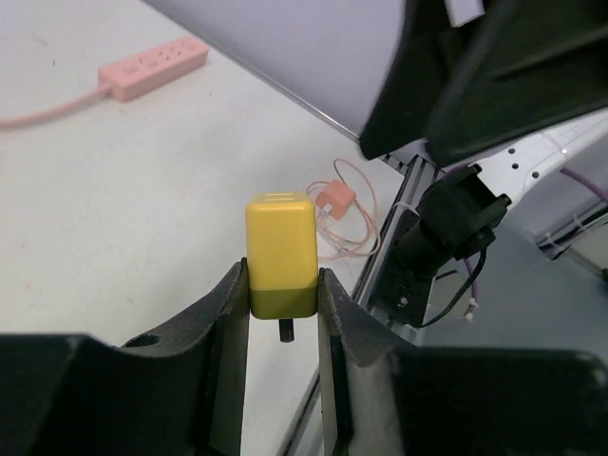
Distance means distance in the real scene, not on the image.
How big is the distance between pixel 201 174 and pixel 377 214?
263 mm

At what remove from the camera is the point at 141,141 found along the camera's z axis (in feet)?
1.506

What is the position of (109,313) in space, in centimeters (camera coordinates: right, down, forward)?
(-16.7, 7.2, 31.9)

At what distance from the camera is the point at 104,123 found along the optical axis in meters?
0.454

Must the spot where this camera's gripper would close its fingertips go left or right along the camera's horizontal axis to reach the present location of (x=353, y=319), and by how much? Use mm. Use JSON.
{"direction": "right", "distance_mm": 18}

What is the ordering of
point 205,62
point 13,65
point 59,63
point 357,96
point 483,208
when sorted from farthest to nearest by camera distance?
point 357,96 > point 205,62 > point 59,63 > point 13,65 > point 483,208

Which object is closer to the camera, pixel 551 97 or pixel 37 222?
pixel 551 97

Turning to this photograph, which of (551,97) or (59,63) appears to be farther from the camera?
(59,63)

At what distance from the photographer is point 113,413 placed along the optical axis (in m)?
0.046

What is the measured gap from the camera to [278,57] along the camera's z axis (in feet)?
2.369

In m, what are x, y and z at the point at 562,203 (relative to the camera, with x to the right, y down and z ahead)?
(0.474, -0.049, 0.671)

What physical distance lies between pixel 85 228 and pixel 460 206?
37.9 centimetres

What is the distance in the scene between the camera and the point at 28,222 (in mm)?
339

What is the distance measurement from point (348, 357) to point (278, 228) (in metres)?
0.076

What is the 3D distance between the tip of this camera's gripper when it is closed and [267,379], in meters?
0.226

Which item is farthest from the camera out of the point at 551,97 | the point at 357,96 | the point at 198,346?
the point at 357,96

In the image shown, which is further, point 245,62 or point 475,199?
point 245,62

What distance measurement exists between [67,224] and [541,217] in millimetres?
763

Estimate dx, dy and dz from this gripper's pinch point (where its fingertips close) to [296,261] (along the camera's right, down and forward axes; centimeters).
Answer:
(0.4, -0.6, -1.4)

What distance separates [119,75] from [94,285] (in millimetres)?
294

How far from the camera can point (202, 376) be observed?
0.072 meters

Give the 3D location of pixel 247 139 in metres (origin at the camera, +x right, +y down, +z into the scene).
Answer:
(-0.081, -0.134, 0.547)

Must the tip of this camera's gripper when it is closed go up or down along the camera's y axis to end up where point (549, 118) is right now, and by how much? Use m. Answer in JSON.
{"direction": "up", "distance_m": 0.057}

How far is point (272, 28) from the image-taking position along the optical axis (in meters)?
0.693

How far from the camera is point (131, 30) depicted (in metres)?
0.603

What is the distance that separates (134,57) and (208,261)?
328mm

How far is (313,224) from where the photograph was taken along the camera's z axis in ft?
0.449
